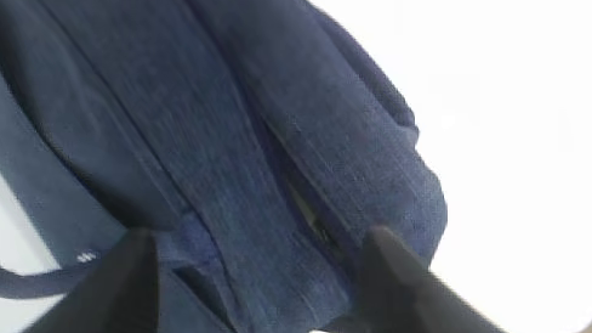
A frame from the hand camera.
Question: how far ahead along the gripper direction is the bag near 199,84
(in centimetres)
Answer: 9.9

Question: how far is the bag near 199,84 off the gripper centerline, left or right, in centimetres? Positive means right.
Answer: -2.0

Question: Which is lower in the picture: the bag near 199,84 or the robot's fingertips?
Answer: the robot's fingertips

